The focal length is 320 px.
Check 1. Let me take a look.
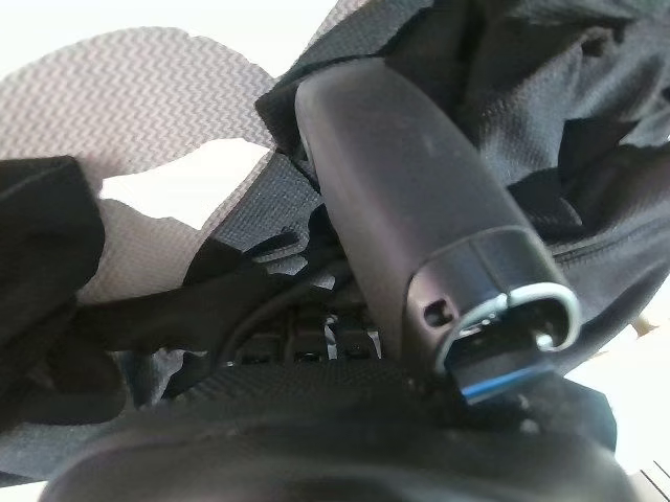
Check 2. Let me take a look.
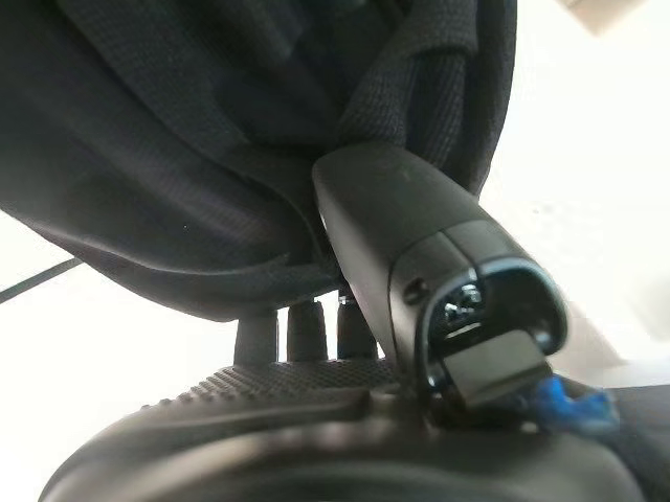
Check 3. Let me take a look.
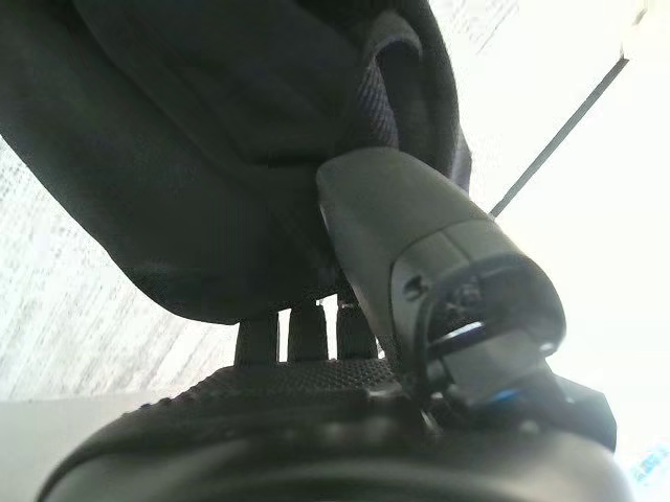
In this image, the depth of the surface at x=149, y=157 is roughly ninety-seven millimetres.
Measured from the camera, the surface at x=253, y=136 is ninety-six millimetres away.
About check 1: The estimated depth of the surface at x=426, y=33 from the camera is one hundred two millimetres.
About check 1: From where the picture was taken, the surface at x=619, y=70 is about one hundred twelve millimetres away.
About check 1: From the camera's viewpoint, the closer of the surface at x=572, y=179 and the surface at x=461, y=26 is the surface at x=461, y=26.
